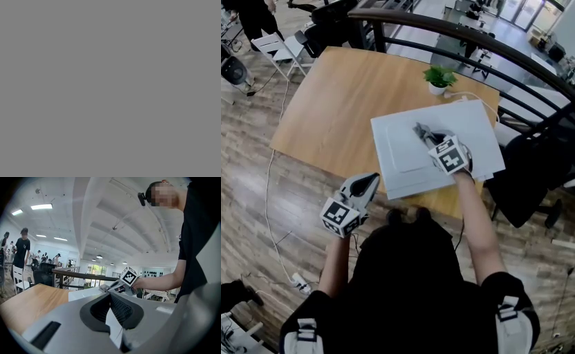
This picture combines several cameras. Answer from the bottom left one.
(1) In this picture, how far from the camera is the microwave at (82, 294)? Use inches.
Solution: 9.5
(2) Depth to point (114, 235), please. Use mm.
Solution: 3362
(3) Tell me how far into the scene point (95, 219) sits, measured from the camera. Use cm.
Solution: 228.0
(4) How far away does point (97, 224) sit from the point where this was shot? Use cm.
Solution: 264.4
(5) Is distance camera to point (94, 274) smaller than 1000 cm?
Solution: yes
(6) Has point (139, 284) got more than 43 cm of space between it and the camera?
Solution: no
